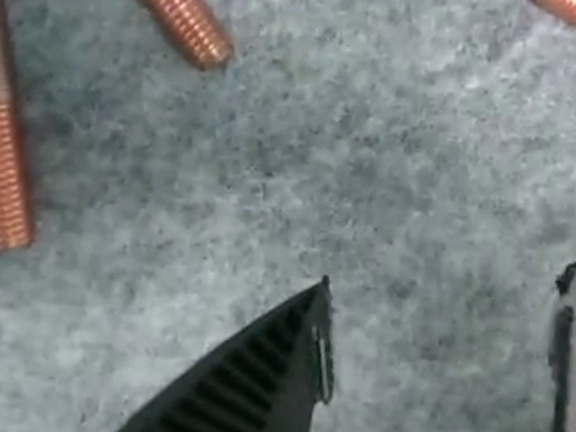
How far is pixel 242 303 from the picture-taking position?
154 millimetres

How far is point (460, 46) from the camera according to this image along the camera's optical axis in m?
0.15

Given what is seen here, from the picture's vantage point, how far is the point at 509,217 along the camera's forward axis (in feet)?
0.52

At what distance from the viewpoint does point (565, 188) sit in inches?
6.21

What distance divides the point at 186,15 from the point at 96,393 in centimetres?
7.6

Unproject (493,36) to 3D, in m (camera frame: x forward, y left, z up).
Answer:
(0.154, -0.044, 0.038)

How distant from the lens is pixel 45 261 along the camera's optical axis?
15.1 cm

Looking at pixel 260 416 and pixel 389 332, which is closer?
pixel 260 416

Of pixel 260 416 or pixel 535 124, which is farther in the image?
pixel 535 124

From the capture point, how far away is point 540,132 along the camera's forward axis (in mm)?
156

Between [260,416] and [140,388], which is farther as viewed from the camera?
[140,388]

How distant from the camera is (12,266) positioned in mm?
151

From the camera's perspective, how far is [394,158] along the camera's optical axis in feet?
0.51

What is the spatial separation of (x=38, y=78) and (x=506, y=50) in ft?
0.31

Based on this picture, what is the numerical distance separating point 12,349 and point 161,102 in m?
0.06

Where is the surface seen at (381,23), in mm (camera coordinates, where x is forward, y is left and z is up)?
(152, -19, 40)

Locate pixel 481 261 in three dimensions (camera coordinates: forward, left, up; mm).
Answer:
(157, -42, -10)

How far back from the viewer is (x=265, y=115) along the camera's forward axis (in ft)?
0.50

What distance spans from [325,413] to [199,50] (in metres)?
0.08

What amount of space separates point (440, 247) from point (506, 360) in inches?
1.16

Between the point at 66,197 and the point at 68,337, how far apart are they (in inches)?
1.08
